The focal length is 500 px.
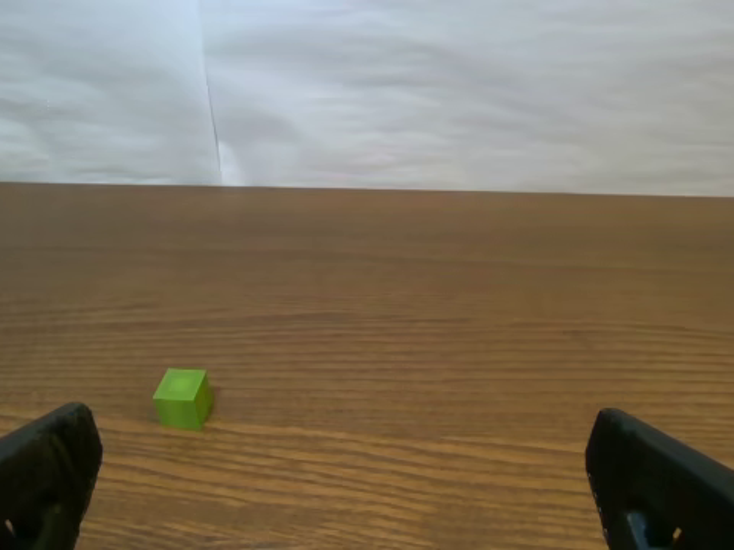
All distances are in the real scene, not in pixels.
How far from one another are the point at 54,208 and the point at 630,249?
643 millimetres

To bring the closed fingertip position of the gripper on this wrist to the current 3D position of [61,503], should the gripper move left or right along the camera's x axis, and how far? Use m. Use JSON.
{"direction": "left", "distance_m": 0.049}

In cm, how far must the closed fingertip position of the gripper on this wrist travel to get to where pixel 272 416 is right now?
23.7

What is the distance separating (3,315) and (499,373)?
406 mm

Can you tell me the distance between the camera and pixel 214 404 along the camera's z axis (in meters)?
0.329

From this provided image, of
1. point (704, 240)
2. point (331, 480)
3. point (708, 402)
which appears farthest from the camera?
point (704, 240)

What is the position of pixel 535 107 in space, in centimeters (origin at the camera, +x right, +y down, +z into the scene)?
(18.7, -18.6, 56.8)

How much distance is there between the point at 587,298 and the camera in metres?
0.435

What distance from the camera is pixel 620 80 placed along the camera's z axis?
546 millimetres

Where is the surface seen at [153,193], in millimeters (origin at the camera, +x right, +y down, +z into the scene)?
(-271, -104, 622)

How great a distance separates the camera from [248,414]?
322mm

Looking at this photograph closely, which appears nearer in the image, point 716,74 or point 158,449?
point 158,449

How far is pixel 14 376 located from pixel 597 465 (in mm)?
392

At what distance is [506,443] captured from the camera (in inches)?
12.05

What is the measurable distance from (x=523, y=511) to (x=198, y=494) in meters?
0.178

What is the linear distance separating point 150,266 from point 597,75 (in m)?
0.503

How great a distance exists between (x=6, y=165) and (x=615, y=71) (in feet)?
2.487

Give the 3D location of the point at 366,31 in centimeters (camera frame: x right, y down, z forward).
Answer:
(-0.1, -26.1, 53.7)

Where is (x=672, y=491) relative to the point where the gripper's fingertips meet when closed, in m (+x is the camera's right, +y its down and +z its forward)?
(0.051, 0.001, -0.022)

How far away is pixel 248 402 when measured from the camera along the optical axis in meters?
0.331

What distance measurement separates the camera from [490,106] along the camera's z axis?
0.570 meters

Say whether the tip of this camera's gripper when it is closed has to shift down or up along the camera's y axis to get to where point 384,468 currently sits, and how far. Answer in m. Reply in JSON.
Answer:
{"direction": "down", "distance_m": 0.081}

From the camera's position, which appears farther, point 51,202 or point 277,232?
point 51,202

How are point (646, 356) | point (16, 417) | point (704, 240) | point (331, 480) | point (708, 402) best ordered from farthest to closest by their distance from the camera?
point (704, 240)
point (646, 356)
point (708, 402)
point (16, 417)
point (331, 480)

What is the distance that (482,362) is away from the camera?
0.367 metres

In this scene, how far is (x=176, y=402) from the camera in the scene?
11.77 inches

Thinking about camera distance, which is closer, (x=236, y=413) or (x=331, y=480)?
(x=331, y=480)
